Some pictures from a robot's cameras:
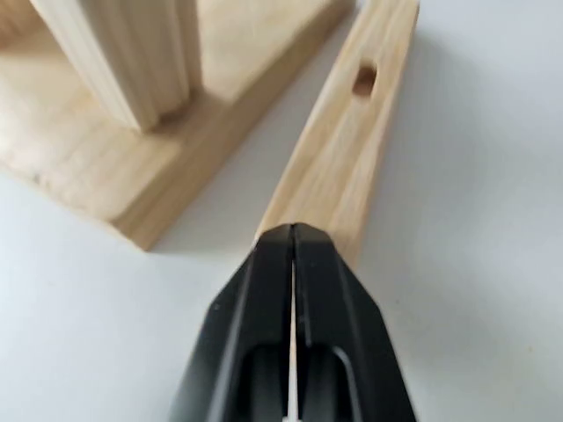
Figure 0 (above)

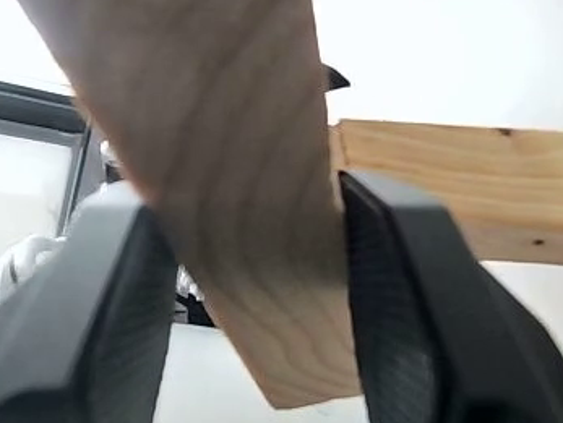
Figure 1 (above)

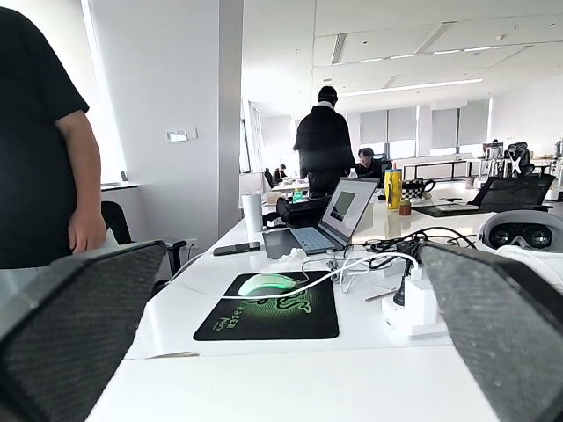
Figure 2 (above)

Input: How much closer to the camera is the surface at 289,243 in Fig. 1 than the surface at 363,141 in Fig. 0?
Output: 1.4 inches
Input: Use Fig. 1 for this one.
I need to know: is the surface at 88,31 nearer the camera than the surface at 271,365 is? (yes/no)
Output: Yes
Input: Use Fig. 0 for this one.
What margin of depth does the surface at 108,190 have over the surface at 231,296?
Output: Approx. 1.4 inches
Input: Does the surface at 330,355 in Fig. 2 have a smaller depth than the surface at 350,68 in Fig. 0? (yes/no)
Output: No
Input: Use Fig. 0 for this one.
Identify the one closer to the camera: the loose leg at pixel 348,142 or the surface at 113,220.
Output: The surface at 113,220
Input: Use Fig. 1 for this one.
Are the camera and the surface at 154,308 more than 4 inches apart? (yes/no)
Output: No
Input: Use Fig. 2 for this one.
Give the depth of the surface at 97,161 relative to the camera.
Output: Approx. 31.9 inches
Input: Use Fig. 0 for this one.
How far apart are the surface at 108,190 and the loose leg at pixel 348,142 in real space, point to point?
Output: Approx. 3.9 inches
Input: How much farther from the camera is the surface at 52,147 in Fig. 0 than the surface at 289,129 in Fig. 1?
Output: 1.4 inches
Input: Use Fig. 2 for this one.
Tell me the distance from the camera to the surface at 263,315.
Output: Approx. 19.3 inches
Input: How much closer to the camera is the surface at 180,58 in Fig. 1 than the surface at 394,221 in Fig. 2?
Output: 42.5 inches
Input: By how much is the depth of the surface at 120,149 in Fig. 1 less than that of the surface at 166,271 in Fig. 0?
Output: 1.8 inches
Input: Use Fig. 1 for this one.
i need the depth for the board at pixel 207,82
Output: Approx. 2.5 inches
